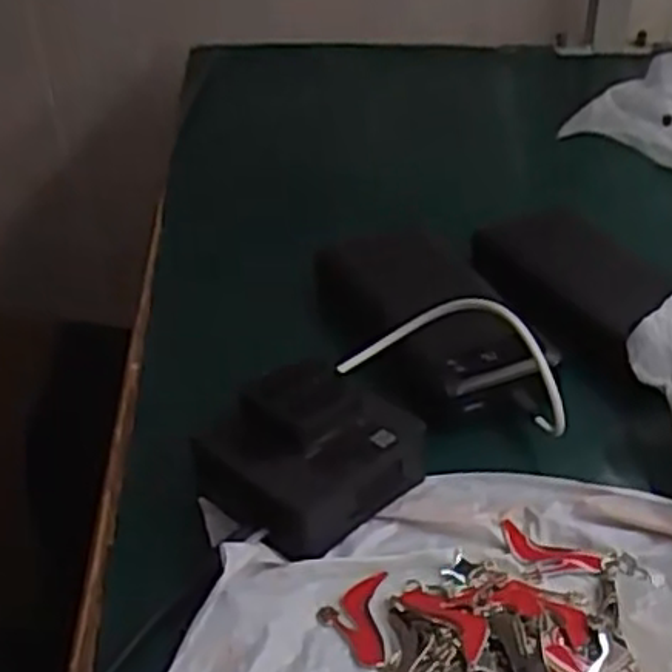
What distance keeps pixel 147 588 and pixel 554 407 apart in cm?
19.3

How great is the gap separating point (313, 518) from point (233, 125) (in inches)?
26.90

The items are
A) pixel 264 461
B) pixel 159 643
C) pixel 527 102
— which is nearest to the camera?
pixel 159 643

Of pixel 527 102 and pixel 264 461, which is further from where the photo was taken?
pixel 527 102

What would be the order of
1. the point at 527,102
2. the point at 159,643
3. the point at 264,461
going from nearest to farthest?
the point at 159,643, the point at 264,461, the point at 527,102

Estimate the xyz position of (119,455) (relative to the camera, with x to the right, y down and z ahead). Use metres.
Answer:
(-0.098, 0.056, 0.458)

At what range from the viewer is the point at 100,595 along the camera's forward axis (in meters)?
0.395

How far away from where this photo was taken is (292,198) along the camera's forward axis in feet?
3.518

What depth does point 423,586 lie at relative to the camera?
37.9cm

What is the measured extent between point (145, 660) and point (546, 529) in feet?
0.557

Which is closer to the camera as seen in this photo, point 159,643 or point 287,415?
point 159,643

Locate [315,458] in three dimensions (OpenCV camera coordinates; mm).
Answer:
(-8, 52, 408)

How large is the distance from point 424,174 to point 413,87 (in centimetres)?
11.6

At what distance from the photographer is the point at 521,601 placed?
36.9 cm

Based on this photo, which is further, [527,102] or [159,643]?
[527,102]

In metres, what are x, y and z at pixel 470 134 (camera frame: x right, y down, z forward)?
(0.142, -0.205, 1.026)

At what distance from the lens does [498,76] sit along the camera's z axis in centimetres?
95.3

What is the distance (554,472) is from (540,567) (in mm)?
56

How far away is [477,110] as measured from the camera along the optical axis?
0.995m

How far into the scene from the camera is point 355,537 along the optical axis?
0.405m

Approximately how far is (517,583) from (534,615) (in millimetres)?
19

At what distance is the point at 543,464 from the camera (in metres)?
0.428

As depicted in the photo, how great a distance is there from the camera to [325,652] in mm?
360
